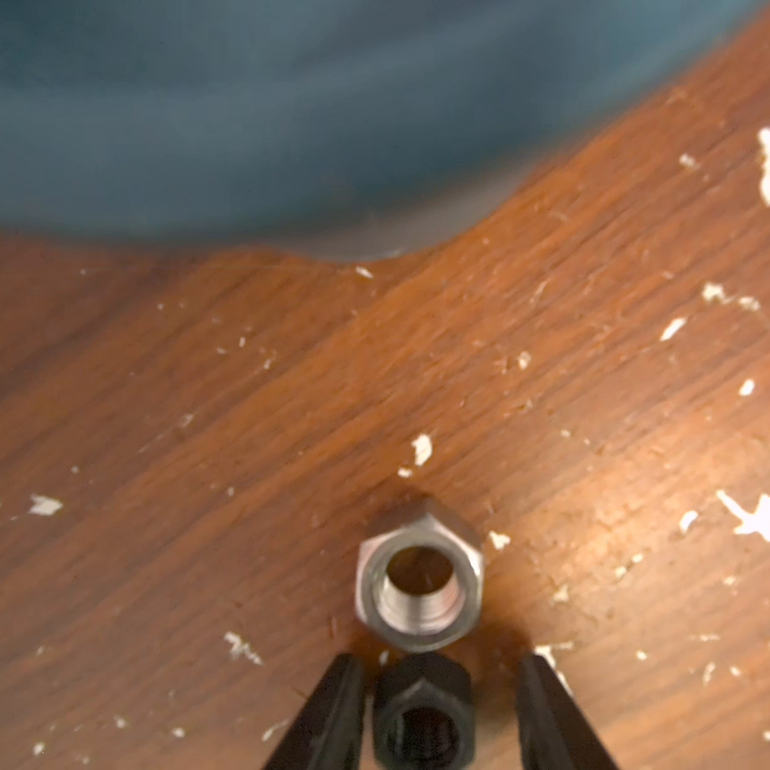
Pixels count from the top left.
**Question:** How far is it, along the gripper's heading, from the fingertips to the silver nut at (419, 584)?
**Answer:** 0.5 cm

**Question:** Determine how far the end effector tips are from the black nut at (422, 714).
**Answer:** 0.9 cm

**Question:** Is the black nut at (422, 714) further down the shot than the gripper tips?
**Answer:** yes

